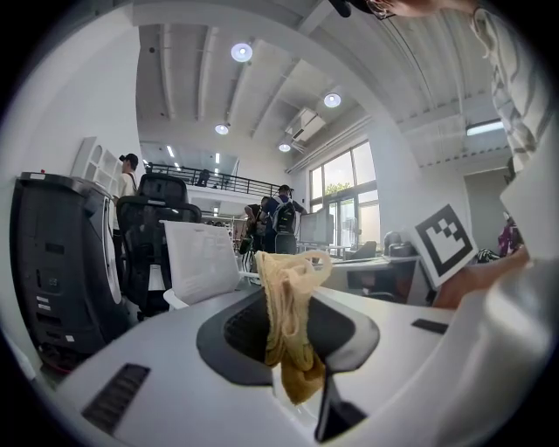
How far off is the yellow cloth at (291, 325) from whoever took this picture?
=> 0.084 m
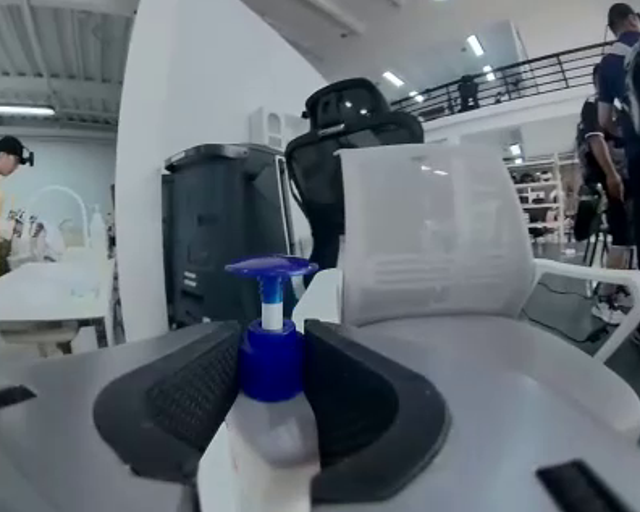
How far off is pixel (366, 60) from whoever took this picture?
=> 5.061 m
